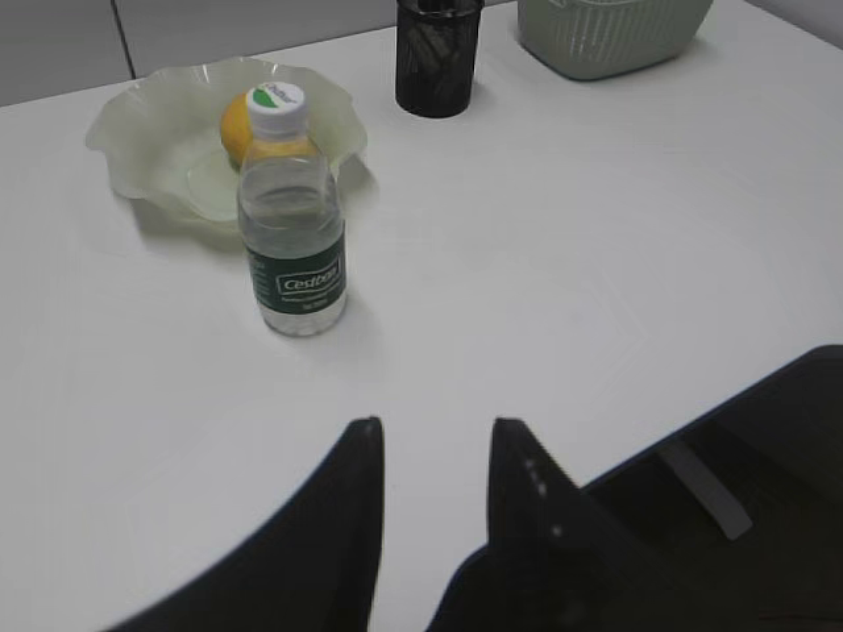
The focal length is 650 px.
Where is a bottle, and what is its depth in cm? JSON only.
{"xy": [287, 207], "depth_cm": 36.5}
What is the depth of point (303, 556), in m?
0.075
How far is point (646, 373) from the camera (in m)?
0.439
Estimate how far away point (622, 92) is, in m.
0.694
